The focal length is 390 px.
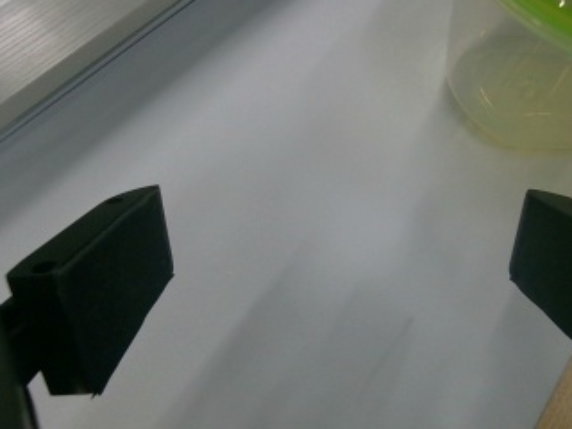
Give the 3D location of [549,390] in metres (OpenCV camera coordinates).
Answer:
(0.079, 0.053, 0.110)

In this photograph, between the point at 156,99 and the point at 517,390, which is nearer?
the point at 517,390

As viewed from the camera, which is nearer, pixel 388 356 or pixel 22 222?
pixel 388 356

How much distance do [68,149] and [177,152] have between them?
53 millimetres

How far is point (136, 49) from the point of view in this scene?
214 millimetres

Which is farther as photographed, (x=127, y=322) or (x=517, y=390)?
(x=517, y=390)

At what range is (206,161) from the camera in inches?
6.70

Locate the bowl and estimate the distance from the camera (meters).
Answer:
(542, 99), 0.162 meters

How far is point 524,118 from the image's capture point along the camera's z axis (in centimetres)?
15.9

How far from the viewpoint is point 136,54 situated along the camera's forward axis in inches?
8.32

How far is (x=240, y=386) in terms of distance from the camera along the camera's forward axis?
0.123 metres

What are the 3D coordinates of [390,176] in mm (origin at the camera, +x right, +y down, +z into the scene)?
(42, -15, 154)

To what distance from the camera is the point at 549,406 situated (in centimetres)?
11.2

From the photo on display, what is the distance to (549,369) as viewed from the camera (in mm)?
112

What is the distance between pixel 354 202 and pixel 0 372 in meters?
0.119

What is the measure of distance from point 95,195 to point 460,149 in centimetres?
15.4

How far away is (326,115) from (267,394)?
0.116 meters

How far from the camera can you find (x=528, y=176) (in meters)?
0.145
